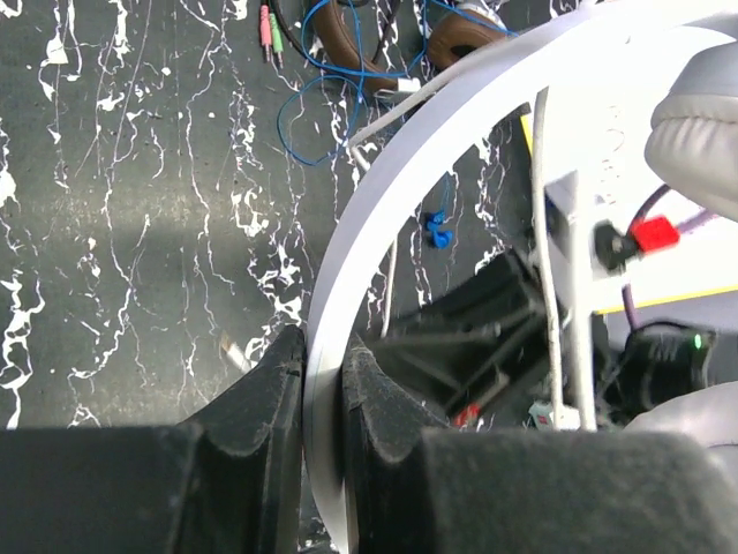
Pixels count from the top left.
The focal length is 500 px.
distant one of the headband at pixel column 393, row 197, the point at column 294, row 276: The point at column 294, row 276.
